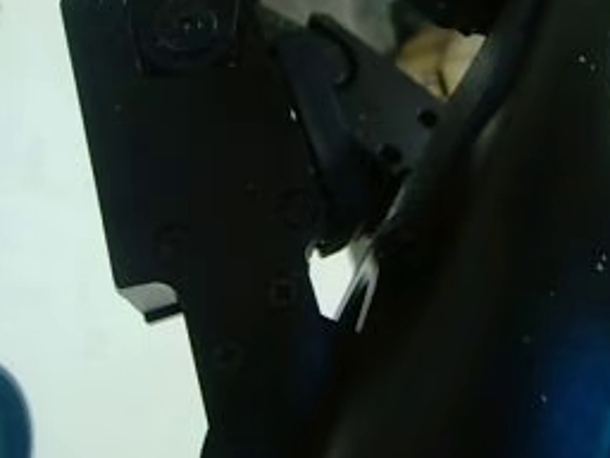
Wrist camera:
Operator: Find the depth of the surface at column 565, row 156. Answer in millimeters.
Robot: Its depth is about 64 mm.
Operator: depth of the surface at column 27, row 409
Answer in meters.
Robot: I'd estimate 0.283 m.
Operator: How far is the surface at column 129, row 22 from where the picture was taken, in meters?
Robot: 0.080 m.
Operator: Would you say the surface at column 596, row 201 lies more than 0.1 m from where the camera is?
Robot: No.
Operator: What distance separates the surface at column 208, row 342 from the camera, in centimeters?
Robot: 7.6 cm, roughly.
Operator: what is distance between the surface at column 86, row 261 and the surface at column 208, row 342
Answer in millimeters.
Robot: The distance is about 271 mm.
